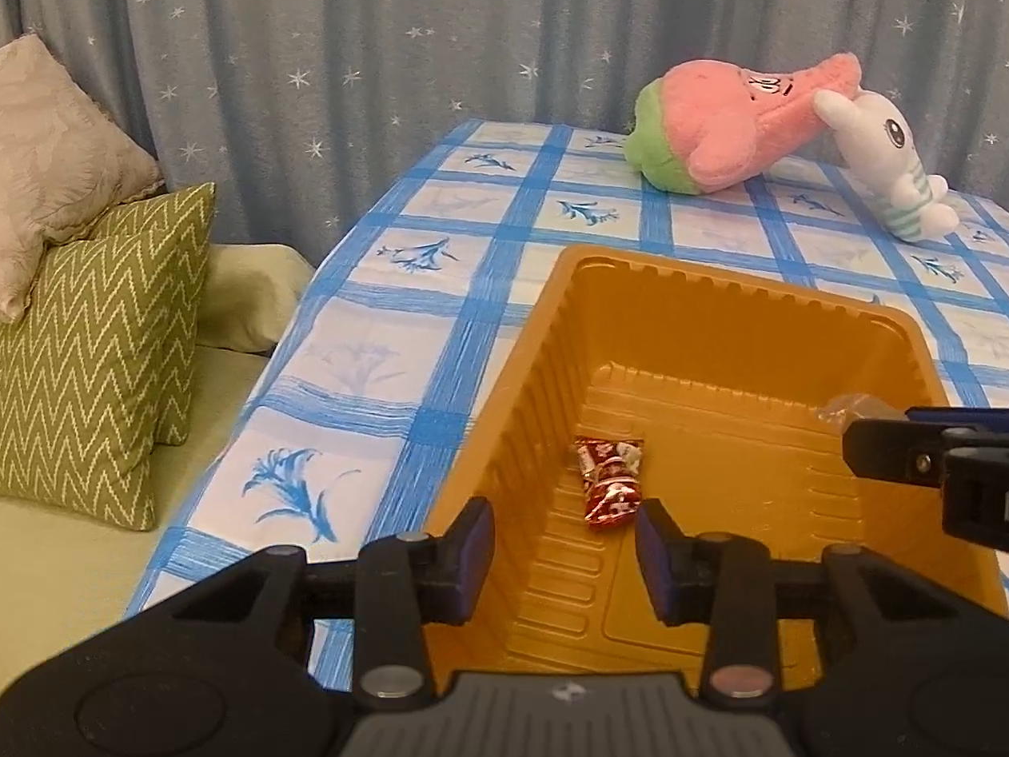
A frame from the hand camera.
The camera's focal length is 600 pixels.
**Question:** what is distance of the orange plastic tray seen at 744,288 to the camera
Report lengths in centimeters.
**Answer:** The orange plastic tray seen at 744,288 sits 32.3 cm from the camera.

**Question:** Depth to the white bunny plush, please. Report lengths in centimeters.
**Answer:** In this image, the depth of the white bunny plush is roughly 48.7 cm.

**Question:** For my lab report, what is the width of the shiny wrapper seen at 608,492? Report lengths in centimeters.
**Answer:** A grasp on the shiny wrapper seen at 608,492 requires a jaw opening of about 2.6 cm.

